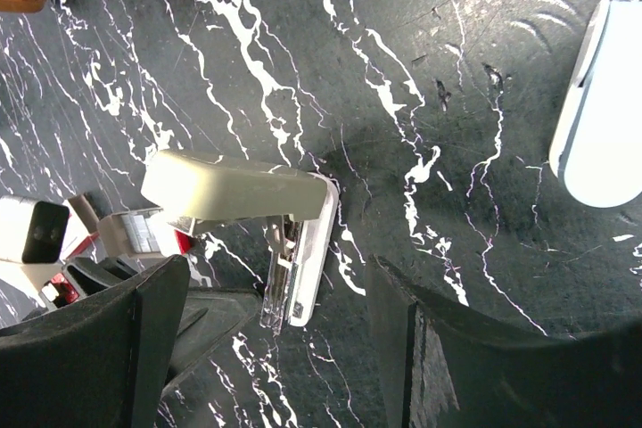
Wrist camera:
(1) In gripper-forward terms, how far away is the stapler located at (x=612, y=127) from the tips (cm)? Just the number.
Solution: 1.3
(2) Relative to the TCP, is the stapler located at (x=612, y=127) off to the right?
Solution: Yes
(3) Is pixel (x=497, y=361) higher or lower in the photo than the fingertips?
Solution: Lower
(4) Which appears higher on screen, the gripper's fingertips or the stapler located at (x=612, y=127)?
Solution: The stapler located at (x=612, y=127)
